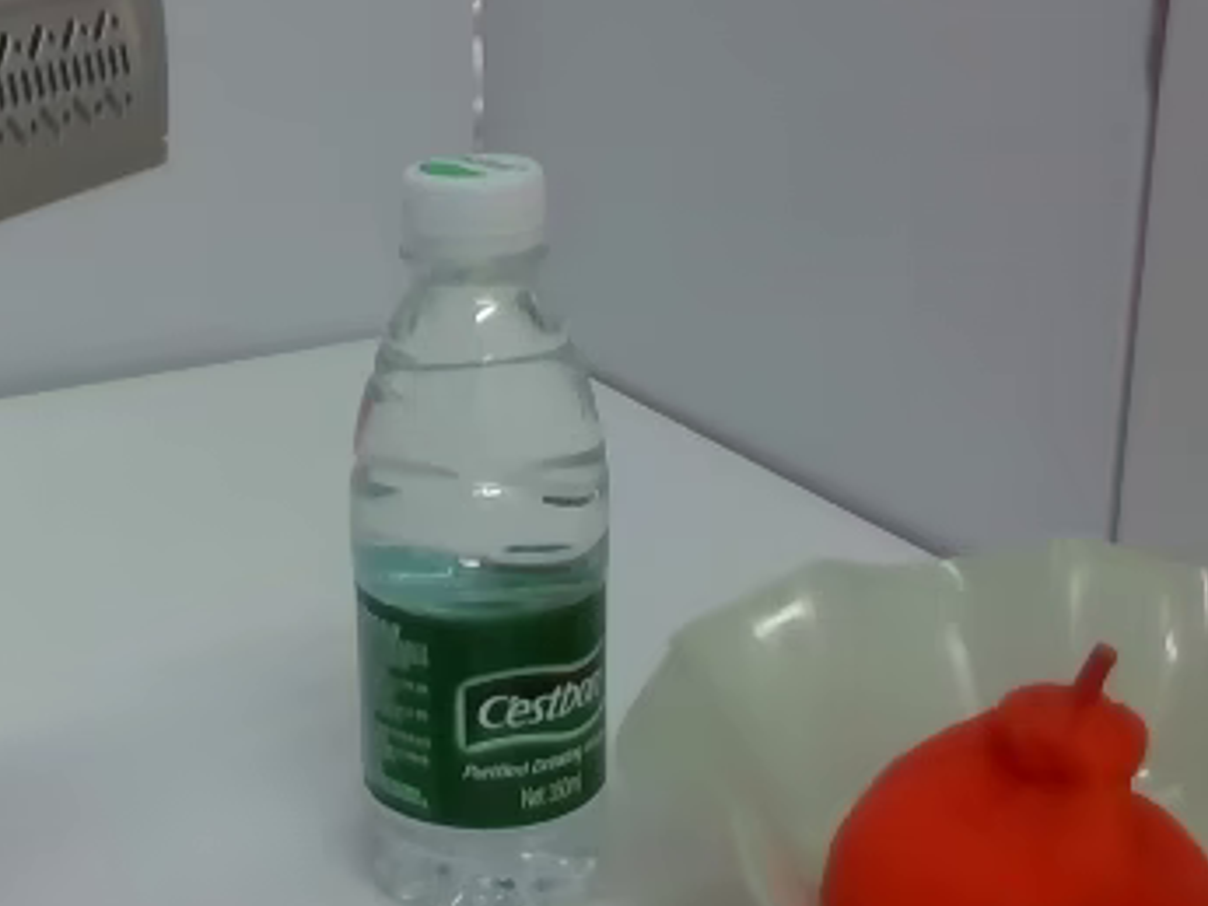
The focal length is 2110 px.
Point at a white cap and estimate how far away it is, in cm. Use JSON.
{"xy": [470, 204], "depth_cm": 45.0}
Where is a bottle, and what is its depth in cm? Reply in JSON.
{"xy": [477, 484], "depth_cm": 46.6}
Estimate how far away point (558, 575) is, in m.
0.473
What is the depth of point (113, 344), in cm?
92.1
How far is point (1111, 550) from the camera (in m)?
0.554
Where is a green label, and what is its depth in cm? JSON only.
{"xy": [484, 711], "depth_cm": 47.8}
